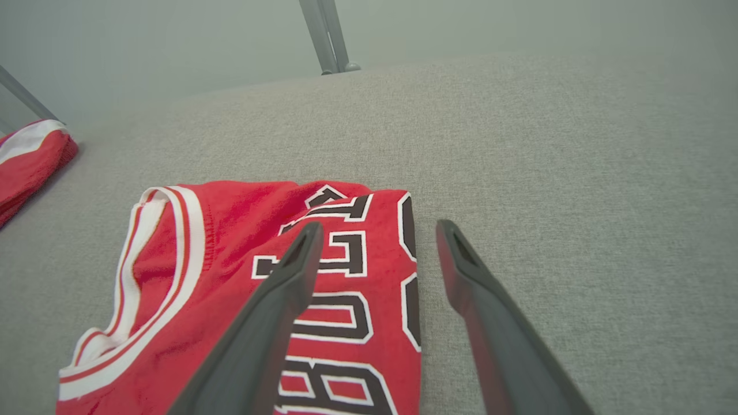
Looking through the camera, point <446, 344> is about 15cm away.
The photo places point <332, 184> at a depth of 18cm.
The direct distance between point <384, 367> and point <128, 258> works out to 19cm.
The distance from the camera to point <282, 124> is 31cm.
